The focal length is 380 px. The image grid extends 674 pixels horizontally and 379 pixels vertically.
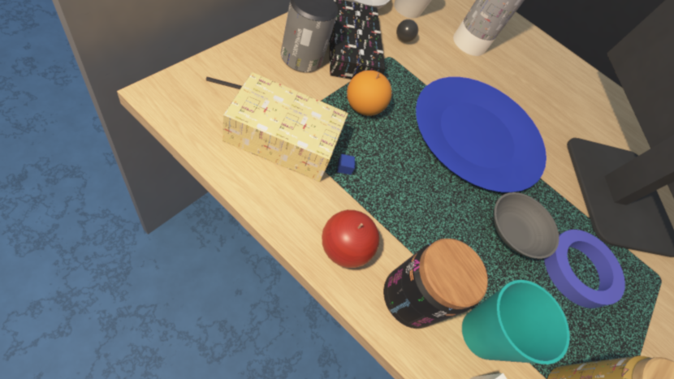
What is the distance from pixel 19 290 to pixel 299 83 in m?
0.875

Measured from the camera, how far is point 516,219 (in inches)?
23.85

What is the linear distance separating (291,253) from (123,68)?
0.406 m

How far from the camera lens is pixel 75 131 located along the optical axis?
1.147 metres

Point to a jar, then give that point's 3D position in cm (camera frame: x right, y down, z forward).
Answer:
[435, 284], at (9.9, 9.6, 38.8)

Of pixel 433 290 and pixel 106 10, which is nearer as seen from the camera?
pixel 433 290

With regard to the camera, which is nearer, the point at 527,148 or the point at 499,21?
the point at 527,148

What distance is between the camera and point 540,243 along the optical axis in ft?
1.925

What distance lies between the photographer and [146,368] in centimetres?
90.8

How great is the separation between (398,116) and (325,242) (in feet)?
0.971

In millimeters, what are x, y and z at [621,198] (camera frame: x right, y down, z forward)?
(487, 15, 665)

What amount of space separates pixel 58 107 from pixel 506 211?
1.308 meters

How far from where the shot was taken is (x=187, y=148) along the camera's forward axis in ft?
1.691

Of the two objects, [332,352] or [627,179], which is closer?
[627,179]

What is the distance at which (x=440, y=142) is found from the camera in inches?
25.03

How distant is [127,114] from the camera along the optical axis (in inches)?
26.30

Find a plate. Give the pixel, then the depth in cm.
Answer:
[481,134], 68.2 cm

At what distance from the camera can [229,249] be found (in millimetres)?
1101

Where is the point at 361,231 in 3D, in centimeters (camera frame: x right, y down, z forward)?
(2.9, 5.0, 44.9)
